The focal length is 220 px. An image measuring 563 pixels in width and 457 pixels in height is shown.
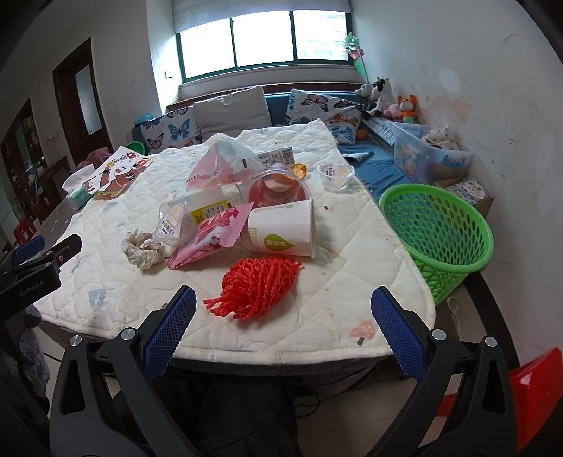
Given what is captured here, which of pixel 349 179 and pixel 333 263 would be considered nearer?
pixel 333 263

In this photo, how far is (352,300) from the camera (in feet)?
0.697

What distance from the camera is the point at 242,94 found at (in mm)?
1452

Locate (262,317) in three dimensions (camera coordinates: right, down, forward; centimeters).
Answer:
(-2.1, 9.2, 20.6)

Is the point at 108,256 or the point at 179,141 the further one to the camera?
the point at 179,141

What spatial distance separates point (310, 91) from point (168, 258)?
1.835 metres

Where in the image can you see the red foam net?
(259,292)

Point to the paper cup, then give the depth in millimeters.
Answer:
(282,229), 233 millimeters

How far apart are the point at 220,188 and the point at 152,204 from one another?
206 millimetres

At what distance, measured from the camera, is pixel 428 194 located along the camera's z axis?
0.439m

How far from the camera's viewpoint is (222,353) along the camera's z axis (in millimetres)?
181

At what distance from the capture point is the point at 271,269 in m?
0.199

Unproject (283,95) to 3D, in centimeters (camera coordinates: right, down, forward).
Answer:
(0.0, -107.1, 154.0)

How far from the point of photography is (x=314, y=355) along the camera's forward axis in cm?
17.3

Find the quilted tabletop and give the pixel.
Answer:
(352,267)

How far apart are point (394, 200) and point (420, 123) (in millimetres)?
1137

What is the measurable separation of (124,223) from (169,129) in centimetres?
153.4

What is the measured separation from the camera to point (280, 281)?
0.671 feet

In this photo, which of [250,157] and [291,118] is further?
[291,118]

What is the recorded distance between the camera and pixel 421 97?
1.023 meters
